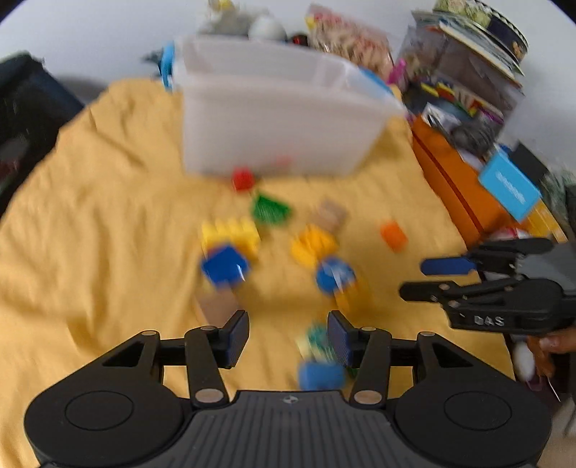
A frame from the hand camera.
1. Is the yellow cloth at x=90, y=223 sitting left or right of the green brick at x=270, y=209 in the photo?
Left
2. What horizontal direction, left or right, takes the green brick at x=270, y=209 to the blue card in this picture?
Right
3. Imagine someone sliding the yellow cloth at x=90, y=223 over to the blue disc. Right or left, in the image?
Right
4. left or right: which way does the green brick at x=270, y=209 go to reach the orange block at x=394, y=234?
Right
5. Which horizontal direction does the red block at x=243, y=179 take toward the orange box at x=457, y=187 in this image, right or left?
Right
6. Which way, closer to the camera or farther from it, must the yellow cloth at x=90, y=223 be carried to arrive at the orange box at x=457, y=187?
Farther
7. If the robot picked up the blue block at x=225, y=268 and carried it over to the orange box at x=457, y=187, would it move up or down in the image?
Up
